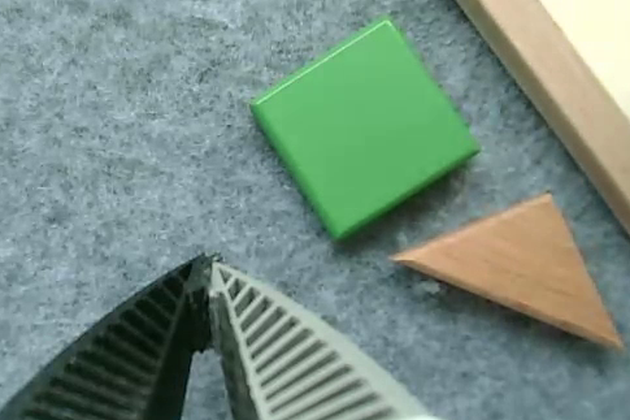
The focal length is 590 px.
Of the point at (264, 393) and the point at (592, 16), the point at (264, 393) is higher.
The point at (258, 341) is 3.3cm above the table.
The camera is 13.3cm above the table.
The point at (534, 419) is 0.0cm above the table.
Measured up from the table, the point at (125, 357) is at 3.8cm.
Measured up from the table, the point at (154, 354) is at 3.6cm.
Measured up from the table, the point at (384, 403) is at 4.8cm.
